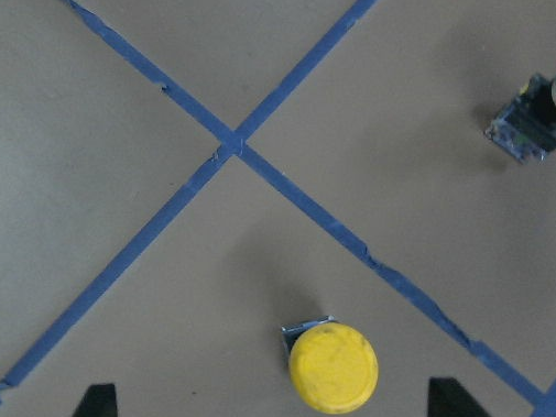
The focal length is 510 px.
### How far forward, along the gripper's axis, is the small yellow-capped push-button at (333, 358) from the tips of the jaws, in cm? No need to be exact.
Close to 8 centimeters.

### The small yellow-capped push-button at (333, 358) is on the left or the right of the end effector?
Looks like right.

